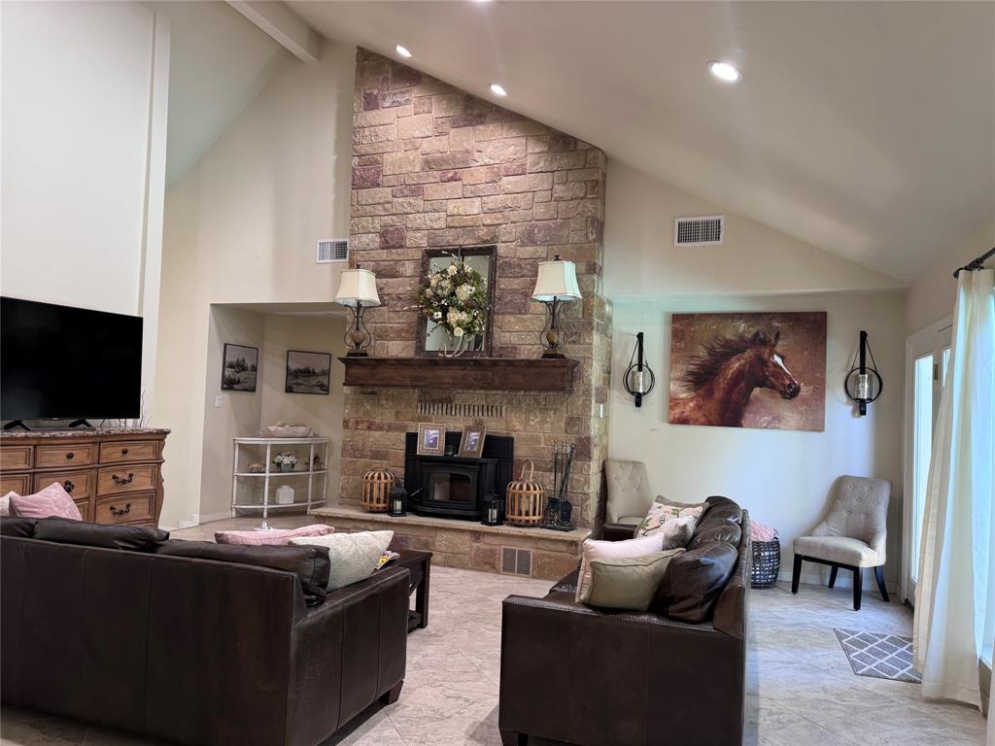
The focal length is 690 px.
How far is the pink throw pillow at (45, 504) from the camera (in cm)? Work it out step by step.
Opposite edges: (7, 502), (77, 506)
Actual size ≈ 32.0 cm
Size in the image = √((77 - 7)² + (506 - 502)²) = 70 px
Depth = focal length × actual size / size in the image = 690 × 32.0 / 70 = 315.4 cm
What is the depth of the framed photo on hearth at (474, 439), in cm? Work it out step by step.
Opposite edges: (475, 424), (469, 457)
Actual size ≈ 29.4 cm
Size in the image = √((475 - 469)² + (457 - 424)²) = 34 px
Depth = focal length × actual size / size in the image = 690 × 29.4 / 34 = 596.6 cm
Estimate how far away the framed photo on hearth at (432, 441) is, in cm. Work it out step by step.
Opposite edges: (431, 423), (431, 455)
Actual size ≈ 28.5 cm
Size in the image = 455 - 423 = 32 px
Depth = focal length × actual size / size in the image = 690 × 28.5 / 32 = 614.5 cm
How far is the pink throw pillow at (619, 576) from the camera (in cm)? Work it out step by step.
Opposite edges: (581, 554), (673, 554)
Actual size ≈ 38.2 cm
Size in the image = 673 - 581 = 92 px
Depth = focal length × actual size / size in the image = 690 × 38.2 / 92 = 286.5 cm
